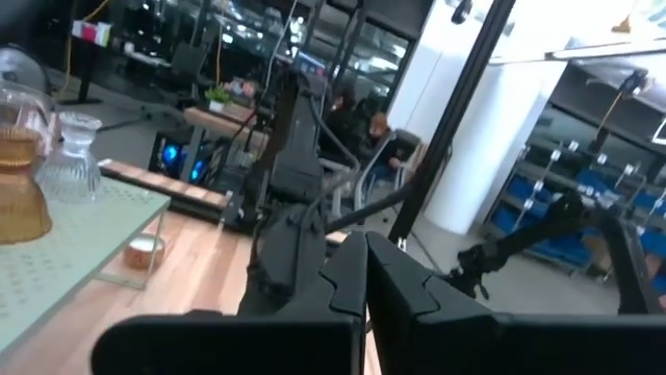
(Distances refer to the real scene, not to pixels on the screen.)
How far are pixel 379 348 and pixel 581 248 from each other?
5.73 m

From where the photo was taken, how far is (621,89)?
4.27 m

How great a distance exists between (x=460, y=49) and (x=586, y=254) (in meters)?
3.31

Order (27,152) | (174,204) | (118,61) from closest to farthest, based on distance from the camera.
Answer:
(27,152) → (174,204) → (118,61)

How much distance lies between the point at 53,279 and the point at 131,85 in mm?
4322

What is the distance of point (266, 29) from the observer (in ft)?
13.26

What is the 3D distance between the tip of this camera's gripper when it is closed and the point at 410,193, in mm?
736

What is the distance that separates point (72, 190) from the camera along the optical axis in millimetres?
384

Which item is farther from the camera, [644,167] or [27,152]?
[644,167]

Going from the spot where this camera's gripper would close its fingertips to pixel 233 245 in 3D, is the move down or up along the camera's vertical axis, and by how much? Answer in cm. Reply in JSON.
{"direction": "down", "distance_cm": 10.1}

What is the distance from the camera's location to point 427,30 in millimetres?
4212

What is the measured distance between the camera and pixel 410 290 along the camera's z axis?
2.65 inches

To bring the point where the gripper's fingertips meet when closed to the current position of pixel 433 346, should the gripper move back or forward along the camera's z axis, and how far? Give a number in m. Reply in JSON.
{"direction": "back", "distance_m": 0.058}

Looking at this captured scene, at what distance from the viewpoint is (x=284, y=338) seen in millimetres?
35

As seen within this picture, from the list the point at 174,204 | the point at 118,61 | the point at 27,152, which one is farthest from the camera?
the point at 118,61

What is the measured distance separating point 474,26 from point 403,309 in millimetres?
4796

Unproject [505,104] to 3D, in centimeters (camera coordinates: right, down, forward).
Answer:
(206.2, -104.6, 406.7)

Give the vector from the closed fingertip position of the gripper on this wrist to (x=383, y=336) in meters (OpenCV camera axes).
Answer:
(0.001, 0.016, -0.028)

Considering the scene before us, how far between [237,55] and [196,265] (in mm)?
3953

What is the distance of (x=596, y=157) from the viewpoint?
4.44 metres

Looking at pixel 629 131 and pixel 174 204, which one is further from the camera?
pixel 629 131

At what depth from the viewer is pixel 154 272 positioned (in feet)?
1.86

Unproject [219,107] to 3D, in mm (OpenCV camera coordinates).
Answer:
(-738, -524, 2123)

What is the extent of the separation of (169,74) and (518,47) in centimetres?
383.6

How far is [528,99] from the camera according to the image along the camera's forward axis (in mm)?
4023

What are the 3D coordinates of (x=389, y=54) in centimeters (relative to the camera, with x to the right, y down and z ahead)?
(71.2, -179.1, 441.9)
